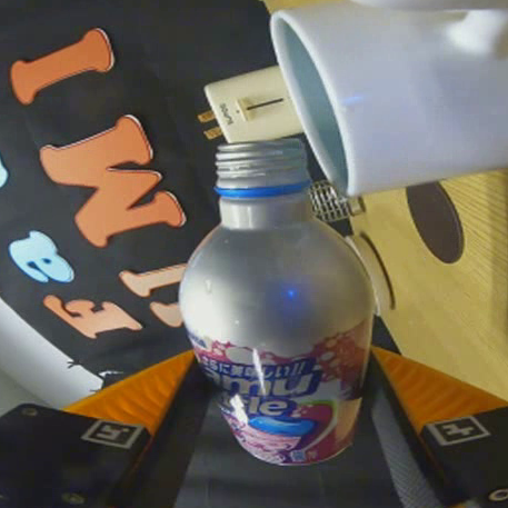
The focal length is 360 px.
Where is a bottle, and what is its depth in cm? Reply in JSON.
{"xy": [272, 291], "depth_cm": 9.8}
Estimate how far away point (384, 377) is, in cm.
11.5
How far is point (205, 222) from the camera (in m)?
0.958
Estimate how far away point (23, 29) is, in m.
0.614
